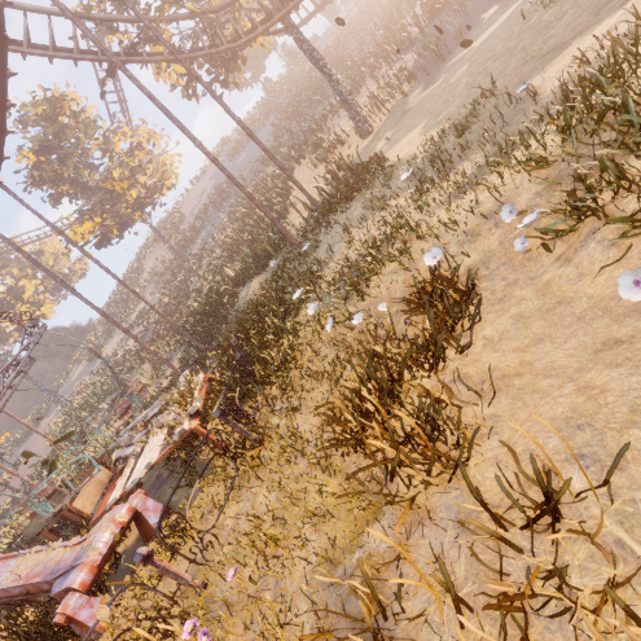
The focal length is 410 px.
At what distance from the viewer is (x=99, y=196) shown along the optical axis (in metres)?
53.5

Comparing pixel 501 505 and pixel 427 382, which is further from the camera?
pixel 427 382

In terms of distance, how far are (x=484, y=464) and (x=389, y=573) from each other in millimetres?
922

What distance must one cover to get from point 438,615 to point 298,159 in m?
32.7

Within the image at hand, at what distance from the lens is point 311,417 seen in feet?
16.6

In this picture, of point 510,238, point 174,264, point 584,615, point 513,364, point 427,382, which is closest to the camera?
point 584,615

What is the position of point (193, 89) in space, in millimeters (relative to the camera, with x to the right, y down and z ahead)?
(-6453, -11814, 22857)

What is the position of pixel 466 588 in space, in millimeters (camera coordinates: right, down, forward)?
(780, 1430, 2062)

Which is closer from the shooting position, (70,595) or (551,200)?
(551,200)

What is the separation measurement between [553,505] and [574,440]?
539 millimetres

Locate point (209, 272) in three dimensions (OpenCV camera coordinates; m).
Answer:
(-8.65, -3.63, 33.77)

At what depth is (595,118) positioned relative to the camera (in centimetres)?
410

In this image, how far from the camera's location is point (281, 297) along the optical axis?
9.78m

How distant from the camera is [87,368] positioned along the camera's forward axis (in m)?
53.5

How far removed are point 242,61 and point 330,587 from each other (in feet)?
90.9

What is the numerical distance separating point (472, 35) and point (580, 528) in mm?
22971

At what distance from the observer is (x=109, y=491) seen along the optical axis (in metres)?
7.96

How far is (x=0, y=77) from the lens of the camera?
12762mm

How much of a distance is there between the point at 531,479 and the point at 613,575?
0.51m

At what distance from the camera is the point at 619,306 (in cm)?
273

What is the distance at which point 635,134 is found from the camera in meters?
3.29

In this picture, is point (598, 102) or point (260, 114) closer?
point (598, 102)

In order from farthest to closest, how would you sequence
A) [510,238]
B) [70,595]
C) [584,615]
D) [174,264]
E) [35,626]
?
[174,264] → [35,626] → [70,595] → [510,238] → [584,615]
